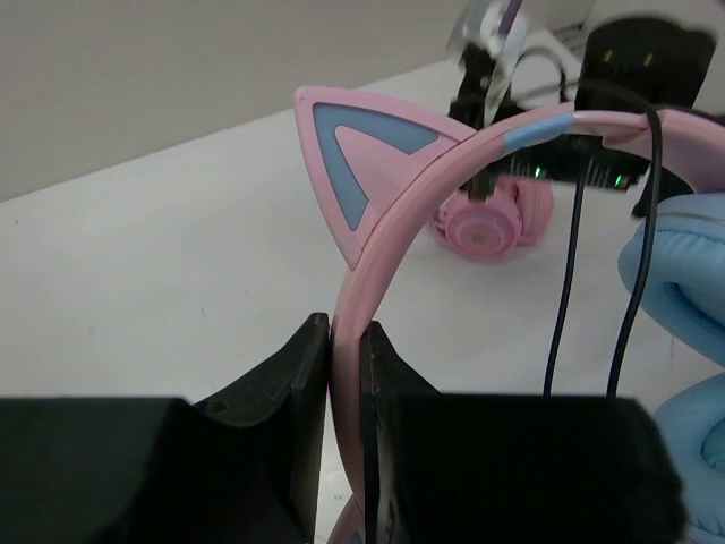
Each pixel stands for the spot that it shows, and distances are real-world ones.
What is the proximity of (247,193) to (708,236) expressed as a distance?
648mm

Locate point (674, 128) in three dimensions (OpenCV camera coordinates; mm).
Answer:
(102, -48, 143)

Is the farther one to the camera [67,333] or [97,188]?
[97,188]

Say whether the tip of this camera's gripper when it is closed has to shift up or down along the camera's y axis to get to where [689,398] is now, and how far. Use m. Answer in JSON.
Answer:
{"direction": "down", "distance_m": 0.032}

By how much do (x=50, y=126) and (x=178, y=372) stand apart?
0.405 m

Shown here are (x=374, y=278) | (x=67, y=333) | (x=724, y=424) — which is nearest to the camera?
(x=374, y=278)

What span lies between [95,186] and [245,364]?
0.406 m

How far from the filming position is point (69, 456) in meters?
0.033

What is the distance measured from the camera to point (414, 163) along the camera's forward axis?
0.131 meters

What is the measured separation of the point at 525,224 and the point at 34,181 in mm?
751

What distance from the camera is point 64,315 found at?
0.617 m

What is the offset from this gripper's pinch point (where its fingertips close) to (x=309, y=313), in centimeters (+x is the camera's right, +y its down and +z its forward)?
(-6.7, 3.5, 46.6)

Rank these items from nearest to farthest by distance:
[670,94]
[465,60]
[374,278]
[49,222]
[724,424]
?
[374,278], [724,424], [670,94], [465,60], [49,222]

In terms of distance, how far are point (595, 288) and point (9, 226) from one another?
2.904 feet

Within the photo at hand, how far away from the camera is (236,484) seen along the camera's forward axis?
0.056 meters

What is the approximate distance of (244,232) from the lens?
2.215 feet

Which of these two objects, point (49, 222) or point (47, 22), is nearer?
point (47, 22)

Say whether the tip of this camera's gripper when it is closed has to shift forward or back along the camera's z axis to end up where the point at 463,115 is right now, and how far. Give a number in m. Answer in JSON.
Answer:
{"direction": "forward", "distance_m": 0.186}

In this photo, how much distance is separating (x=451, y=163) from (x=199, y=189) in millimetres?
658

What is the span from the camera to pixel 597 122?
0.478ft

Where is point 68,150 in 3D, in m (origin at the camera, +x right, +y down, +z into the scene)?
(-0.453, -0.194, 0.678)

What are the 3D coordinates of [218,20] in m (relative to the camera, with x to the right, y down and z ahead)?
(-0.199, -0.352, 0.608)

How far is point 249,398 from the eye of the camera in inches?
3.27

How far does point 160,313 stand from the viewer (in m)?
0.617

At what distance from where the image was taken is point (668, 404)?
17.9 cm

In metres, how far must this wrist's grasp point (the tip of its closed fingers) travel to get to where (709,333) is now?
0.142

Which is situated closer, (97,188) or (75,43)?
(75,43)
